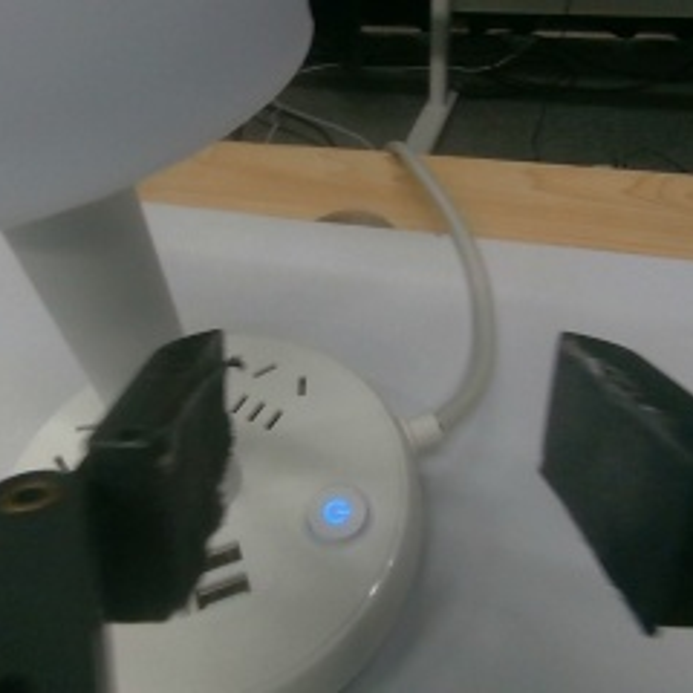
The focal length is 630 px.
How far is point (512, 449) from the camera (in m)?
0.205
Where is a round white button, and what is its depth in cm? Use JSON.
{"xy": [342, 506], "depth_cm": 16.2}
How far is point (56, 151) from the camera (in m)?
0.064
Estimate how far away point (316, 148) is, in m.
0.387
